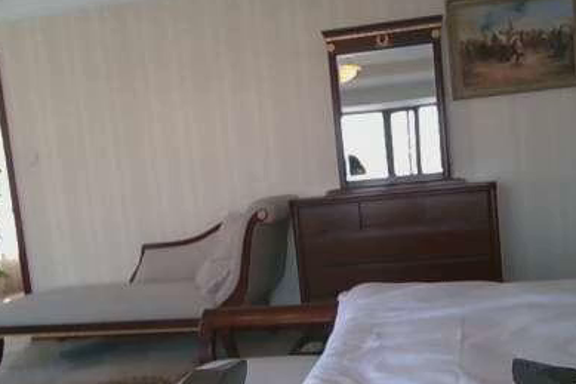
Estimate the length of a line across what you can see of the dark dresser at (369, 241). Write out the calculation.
Real size ≈ 114.0 cm
Edge pixels: (297, 250), (498, 227)
Size in pixels = √((498 − 297)² + (250 − 227)²) = 202 px
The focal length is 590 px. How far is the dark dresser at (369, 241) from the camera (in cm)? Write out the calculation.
Distance from the camera = focal length × real size ÷ size in pixels = 590 × 114.0 ÷ 202 = 333.0 cm
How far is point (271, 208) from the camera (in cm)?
315.6
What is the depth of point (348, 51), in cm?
363.5
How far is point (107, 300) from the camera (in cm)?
341.6
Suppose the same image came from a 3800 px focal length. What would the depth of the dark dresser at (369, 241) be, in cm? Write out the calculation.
Distance from the camera = focal length × real size ÷ size in pixels = 3800 × 114.0 ÷ 202 = 2144.6 cm
